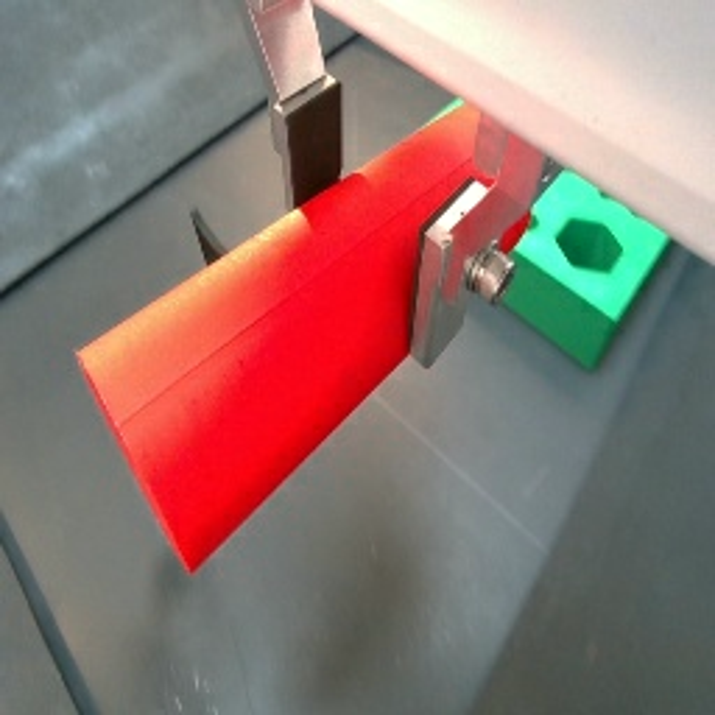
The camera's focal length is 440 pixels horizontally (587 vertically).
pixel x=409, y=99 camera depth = 0.572 m
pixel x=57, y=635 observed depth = 0.286 m
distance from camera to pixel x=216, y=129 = 0.548 m
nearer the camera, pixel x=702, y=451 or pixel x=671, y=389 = pixel x=702, y=451
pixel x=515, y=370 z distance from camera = 0.363 m
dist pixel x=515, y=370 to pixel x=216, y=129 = 0.422 m
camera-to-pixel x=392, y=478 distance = 0.324 m
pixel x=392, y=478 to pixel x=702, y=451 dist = 0.193 m
